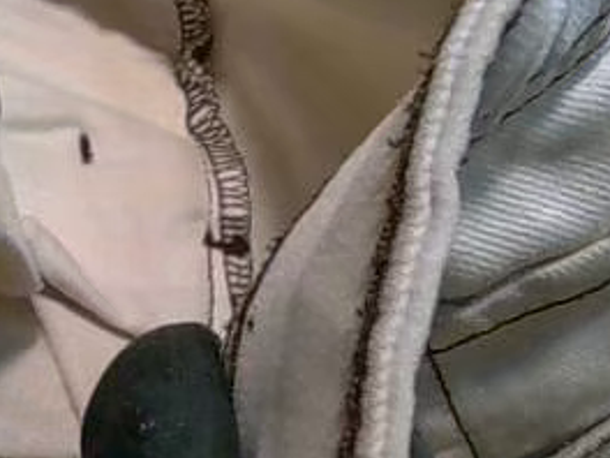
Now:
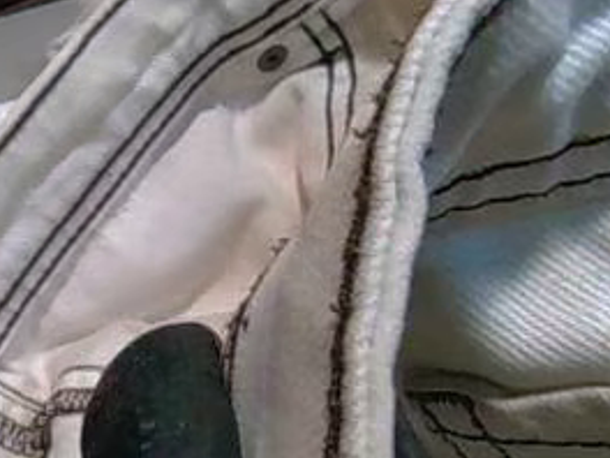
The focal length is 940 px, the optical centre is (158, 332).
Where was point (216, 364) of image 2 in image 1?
on the gripper
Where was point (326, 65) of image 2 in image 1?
out of view
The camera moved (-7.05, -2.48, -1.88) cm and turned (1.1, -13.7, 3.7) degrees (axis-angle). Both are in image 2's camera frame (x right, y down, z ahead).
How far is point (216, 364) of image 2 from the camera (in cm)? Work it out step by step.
Match in image 1: it moves with the camera, so can't triangulate
Depth ≈ 8.1 cm
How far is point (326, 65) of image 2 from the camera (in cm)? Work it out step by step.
Match in image 1: out of view, so can't triangulate
Depth ≈ 22.3 cm
